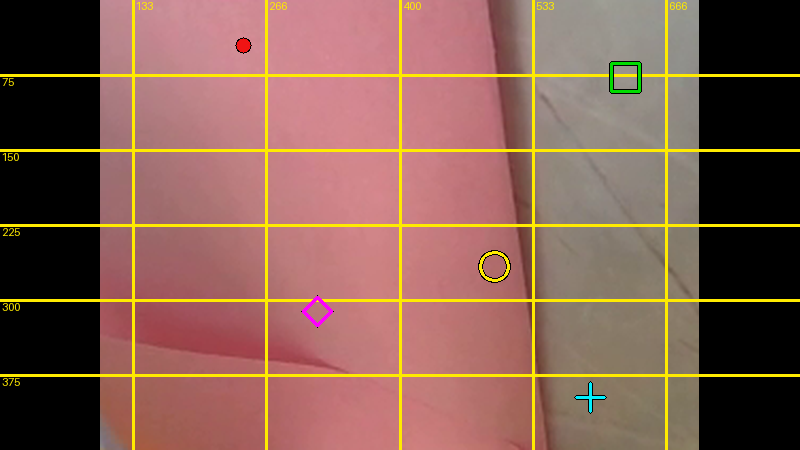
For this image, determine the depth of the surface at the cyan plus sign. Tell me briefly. 7.9 cm or so.
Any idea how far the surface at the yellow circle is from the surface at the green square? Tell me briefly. Roughly 2.3 cm in a straight line.
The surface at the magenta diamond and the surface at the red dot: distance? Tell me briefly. Roughly 3.0 cm.
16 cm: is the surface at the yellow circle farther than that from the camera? No.
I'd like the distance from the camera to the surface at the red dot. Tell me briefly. Roughly 9.0 cm.
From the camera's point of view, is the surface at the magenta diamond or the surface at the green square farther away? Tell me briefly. Probably the surface at the magenta diamond.
